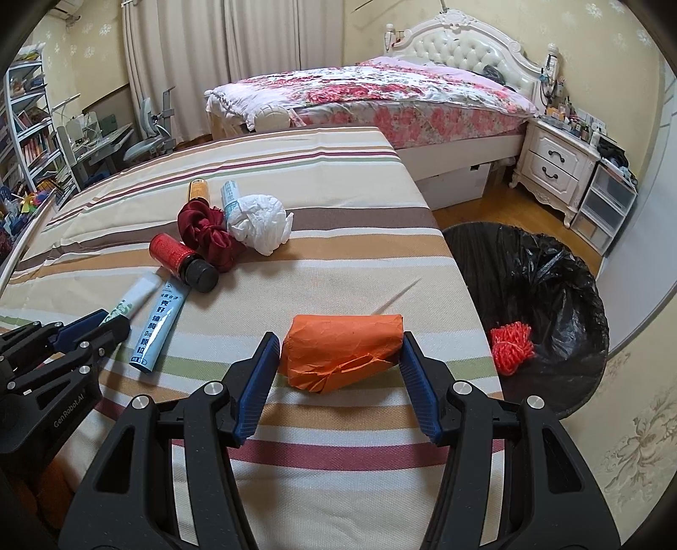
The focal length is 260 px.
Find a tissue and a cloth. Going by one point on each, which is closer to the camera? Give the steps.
Tissue: at (259, 222), depth ~ 15.9 cm
Cloth: at (328, 352), depth ~ 10.4 cm
Comparison: 10.4 < 15.9
Answer: cloth
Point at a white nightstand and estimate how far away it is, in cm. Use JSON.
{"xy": [553, 174], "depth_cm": 114.0}
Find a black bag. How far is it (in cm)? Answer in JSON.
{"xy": [520, 276], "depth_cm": 29.3}
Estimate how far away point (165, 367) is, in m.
0.122
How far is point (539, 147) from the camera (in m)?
1.142
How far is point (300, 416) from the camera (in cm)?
10.7
